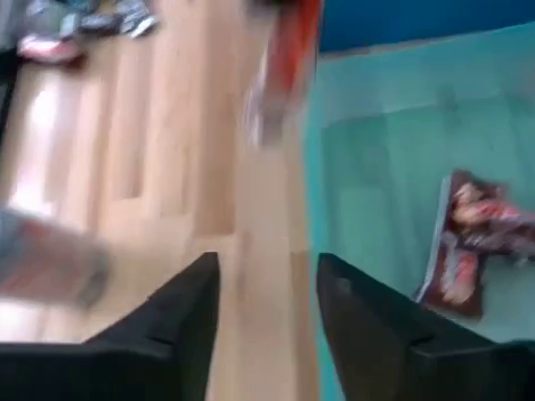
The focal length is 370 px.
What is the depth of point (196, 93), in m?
0.376
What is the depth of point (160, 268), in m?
0.322
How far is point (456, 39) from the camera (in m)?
0.250
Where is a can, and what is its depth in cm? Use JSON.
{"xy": [1, 252], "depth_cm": 22.7}
